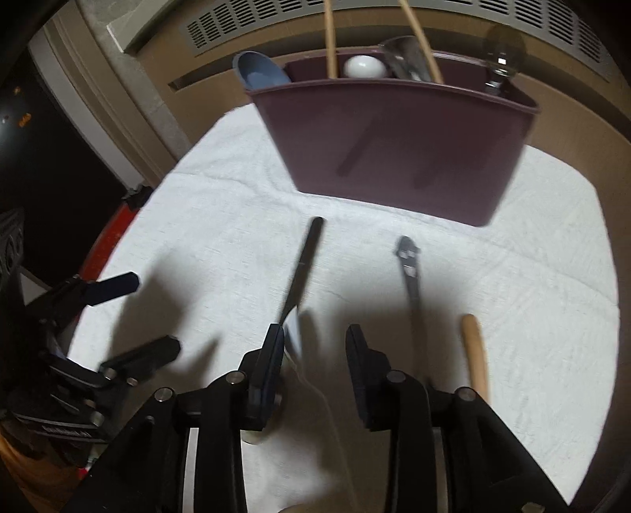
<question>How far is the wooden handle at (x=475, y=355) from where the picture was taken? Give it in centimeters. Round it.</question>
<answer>11 cm</answer>
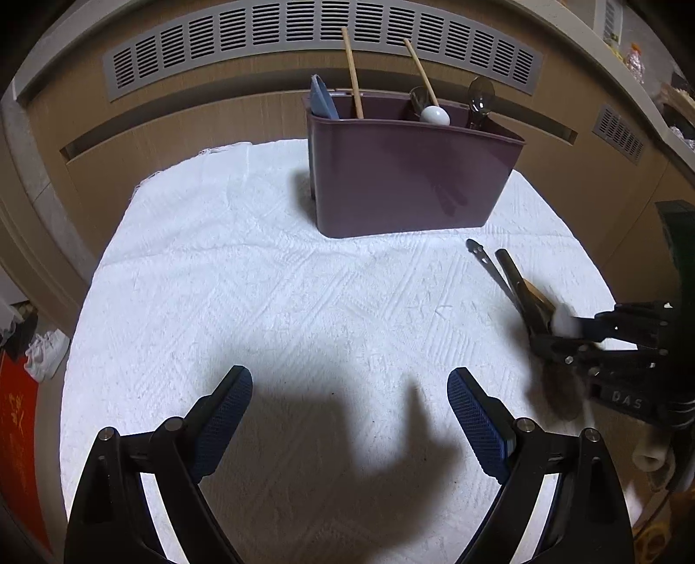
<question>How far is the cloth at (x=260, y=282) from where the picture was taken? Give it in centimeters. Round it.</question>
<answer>19 cm</answer>
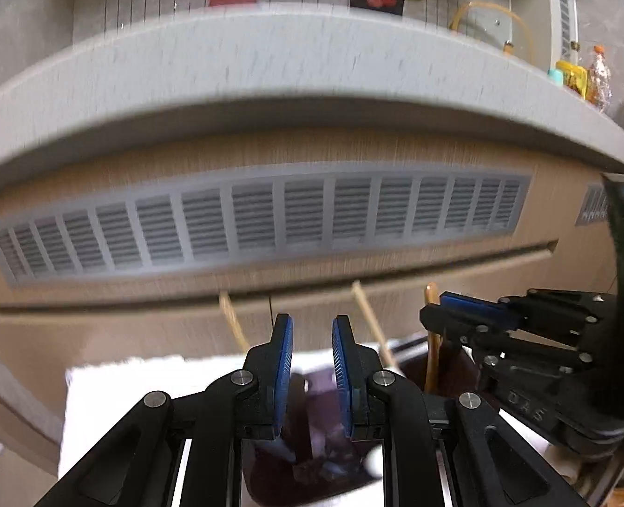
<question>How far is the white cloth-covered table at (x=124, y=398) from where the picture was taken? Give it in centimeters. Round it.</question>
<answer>24 cm</answer>
